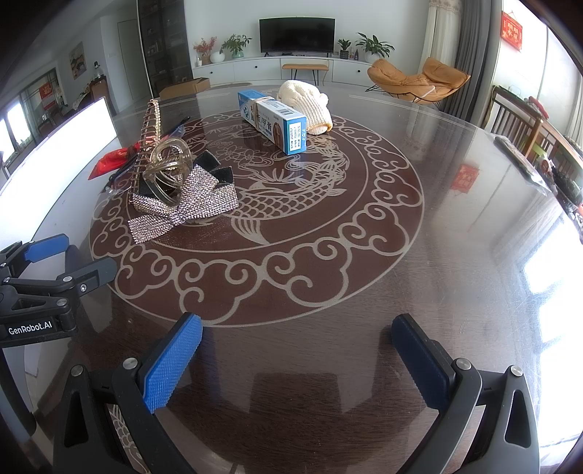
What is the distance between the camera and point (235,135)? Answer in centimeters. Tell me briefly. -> Depth: 24.4 cm.
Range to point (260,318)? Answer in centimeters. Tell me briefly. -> Around 11.6 cm.
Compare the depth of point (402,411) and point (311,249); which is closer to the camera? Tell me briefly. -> Pretty sure it's point (402,411).
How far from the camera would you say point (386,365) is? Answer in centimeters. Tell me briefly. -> Roughly 9.9 cm.
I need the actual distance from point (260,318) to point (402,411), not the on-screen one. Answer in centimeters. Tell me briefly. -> 9.3 cm or so.
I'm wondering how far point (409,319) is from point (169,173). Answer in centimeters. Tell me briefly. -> roughly 17.3 cm
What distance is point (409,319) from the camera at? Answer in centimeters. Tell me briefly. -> About 9.6 cm from the camera.
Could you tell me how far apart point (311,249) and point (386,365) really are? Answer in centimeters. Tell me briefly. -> I get 8.3 cm.
